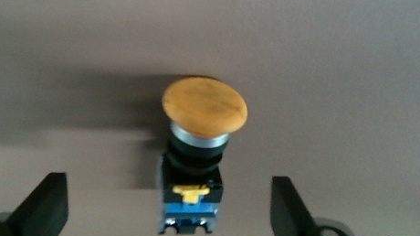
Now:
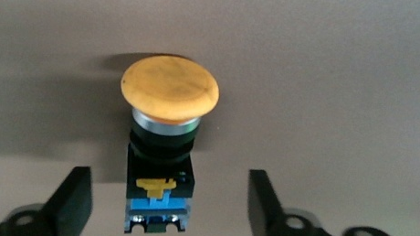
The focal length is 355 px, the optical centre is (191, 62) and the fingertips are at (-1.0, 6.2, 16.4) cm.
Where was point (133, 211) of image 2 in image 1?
[168, 214]
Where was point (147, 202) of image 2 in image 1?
[180, 206]
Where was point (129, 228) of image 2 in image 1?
[162, 229]
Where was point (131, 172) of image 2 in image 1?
[167, 179]
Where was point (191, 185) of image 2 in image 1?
[220, 191]
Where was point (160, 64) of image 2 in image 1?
[195, 85]
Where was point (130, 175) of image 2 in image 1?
[166, 181]
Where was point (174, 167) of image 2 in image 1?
[206, 176]
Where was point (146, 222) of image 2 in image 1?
[178, 225]
